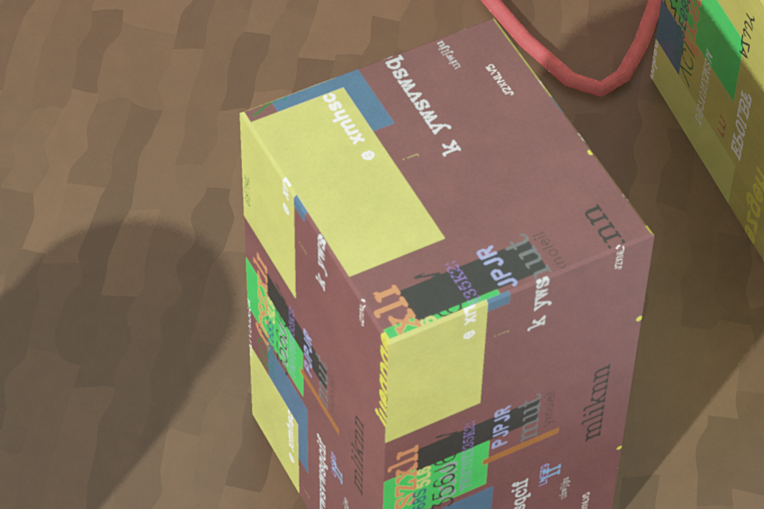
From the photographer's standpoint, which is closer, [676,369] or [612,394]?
[612,394]

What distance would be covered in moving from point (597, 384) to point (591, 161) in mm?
61

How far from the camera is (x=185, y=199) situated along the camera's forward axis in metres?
0.784

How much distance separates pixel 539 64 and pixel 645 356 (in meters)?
0.115

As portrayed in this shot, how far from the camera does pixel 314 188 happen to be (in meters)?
0.619

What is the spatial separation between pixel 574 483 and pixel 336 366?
8.4 cm

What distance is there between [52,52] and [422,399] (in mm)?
251

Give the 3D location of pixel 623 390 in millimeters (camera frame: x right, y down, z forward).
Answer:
(61, 34, 661)

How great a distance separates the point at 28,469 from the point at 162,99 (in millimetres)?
139

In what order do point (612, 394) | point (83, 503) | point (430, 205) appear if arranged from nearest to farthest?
point (430, 205) < point (612, 394) < point (83, 503)

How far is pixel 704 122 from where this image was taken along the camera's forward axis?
784mm

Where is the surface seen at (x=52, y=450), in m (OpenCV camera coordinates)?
(-0.091, 0.054, 0.728)

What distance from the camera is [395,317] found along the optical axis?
596mm

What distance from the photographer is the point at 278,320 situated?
26.47 inches

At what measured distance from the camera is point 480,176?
2.041ft

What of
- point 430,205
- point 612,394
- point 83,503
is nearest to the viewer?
point 430,205

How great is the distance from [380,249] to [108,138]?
0.210 m

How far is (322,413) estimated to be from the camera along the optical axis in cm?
66.6

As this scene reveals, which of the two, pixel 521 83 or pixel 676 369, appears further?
pixel 676 369

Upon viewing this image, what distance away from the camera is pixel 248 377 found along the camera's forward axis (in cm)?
74.4

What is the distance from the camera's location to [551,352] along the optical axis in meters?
0.630

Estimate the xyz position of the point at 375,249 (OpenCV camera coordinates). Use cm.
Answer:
(-0.2, -0.1, 60.8)

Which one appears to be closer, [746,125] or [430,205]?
[430,205]
